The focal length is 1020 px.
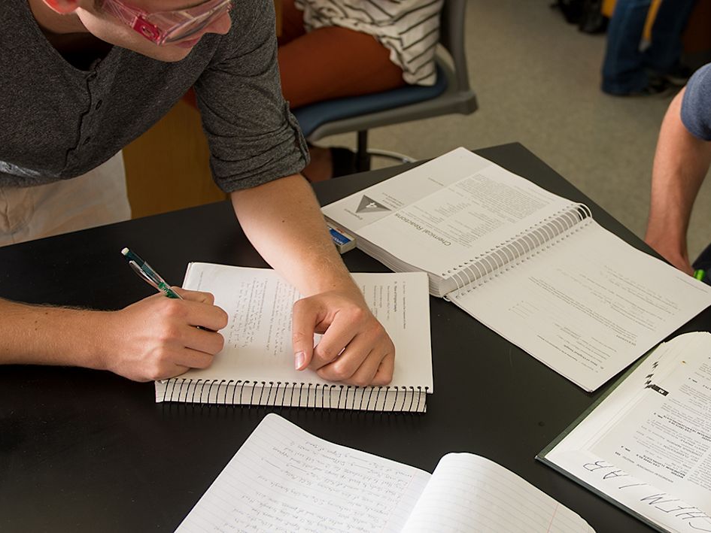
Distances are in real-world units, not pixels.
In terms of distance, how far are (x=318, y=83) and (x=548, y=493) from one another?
1.34 meters

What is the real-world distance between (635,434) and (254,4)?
67cm

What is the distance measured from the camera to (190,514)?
90 centimetres

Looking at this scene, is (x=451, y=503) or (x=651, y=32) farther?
(x=651, y=32)

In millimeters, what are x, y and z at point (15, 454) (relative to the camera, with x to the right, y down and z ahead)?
(-304, 170, 959)

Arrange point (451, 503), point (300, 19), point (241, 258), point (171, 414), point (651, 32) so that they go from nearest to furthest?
point (451, 503)
point (171, 414)
point (241, 258)
point (300, 19)
point (651, 32)

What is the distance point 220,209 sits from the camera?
1.31 metres

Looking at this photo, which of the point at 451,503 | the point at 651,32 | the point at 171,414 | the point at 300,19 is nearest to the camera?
the point at 451,503

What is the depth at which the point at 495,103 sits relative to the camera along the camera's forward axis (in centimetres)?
339

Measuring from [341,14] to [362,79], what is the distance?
171 millimetres

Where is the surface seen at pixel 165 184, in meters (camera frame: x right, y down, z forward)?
(-0.43, -0.19, 2.37)

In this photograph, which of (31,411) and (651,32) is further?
(651,32)

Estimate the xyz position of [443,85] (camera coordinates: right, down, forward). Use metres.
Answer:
(0.19, -0.39, 2.21)

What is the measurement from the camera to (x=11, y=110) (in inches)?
45.3

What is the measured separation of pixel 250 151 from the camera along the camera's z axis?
1.26 metres

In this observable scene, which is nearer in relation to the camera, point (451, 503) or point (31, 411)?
point (451, 503)

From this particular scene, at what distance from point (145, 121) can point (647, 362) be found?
68cm

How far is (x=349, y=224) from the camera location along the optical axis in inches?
50.4

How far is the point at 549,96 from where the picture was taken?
3.46 meters

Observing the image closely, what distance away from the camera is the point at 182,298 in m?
1.07

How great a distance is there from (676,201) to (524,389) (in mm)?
639

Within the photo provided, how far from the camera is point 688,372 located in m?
1.03

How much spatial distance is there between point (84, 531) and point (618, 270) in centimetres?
68
